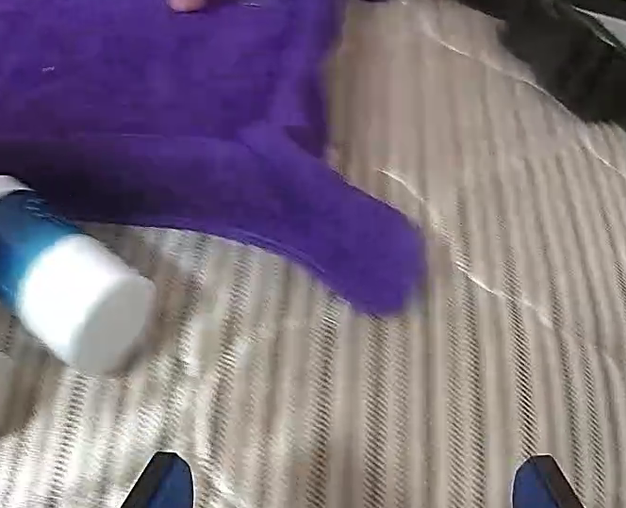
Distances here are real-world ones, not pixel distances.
dist the spot at pixel [138, 505] to the spot at pixel [324, 269]: 11.4 cm.
dist the spot at pixel [353, 457] to the spot at pixel [274, 127]: 10.5 cm.
dist the spot at pixel [355, 414] to the spot at pixel [478, 157]: 12.7 cm.
camera range to the spot at pixel [353, 457]: 16.0 cm.
